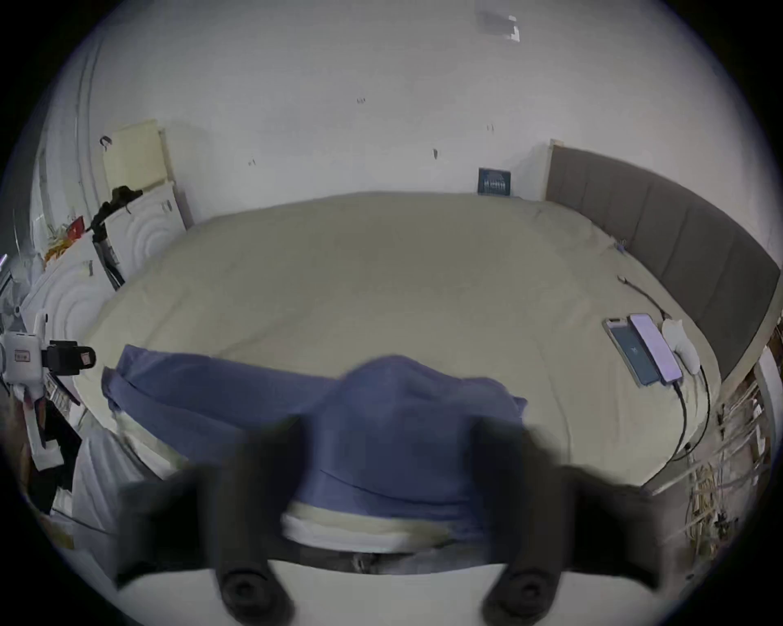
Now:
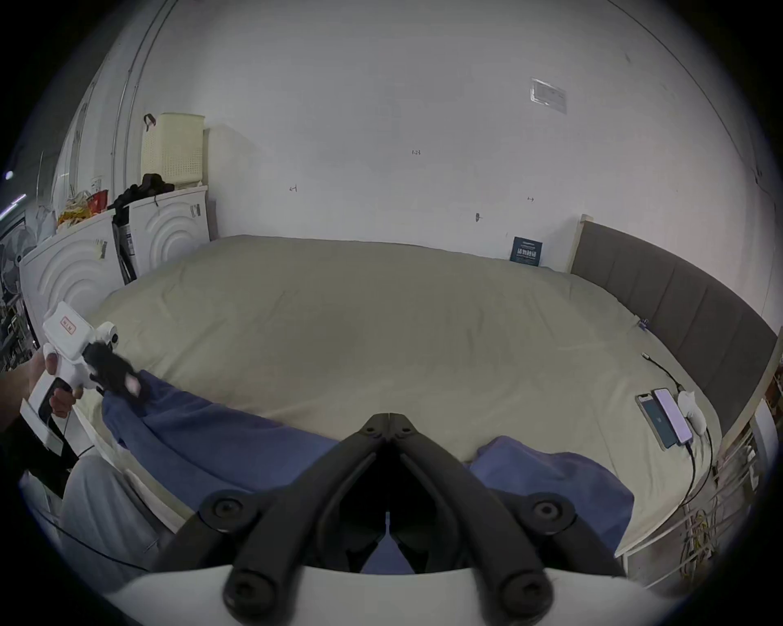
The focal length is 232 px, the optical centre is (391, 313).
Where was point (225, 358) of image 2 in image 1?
[188, 321]
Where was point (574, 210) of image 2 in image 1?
[541, 136]
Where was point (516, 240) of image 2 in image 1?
[481, 171]
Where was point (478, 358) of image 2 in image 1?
[400, 283]
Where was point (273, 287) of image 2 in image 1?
[231, 255]
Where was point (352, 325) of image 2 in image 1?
[288, 271]
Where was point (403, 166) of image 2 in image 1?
[352, 117]
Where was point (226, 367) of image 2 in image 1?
[188, 327]
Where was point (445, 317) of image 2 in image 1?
[377, 250]
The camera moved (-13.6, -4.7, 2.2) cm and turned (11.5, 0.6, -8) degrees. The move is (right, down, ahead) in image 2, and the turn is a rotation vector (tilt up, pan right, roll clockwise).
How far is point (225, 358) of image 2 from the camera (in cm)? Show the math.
Same point in image 1: (188, 321)
Lens distortion: too large to triangulate
Depth by eye: about 31.4 cm
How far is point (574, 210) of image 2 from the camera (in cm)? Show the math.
Same point in image 1: (541, 136)
Lens distortion: too large to triangulate
Depth by eye: about 91.9 cm
